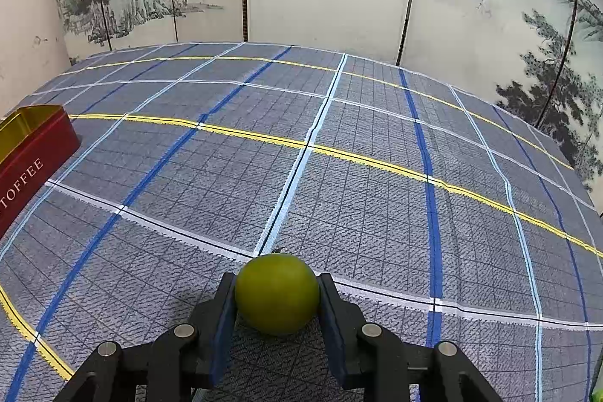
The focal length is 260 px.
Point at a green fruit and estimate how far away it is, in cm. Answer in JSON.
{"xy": [276, 286], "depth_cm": 9.8}
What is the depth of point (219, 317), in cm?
8.5
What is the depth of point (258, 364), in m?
0.105
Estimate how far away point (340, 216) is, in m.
0.161
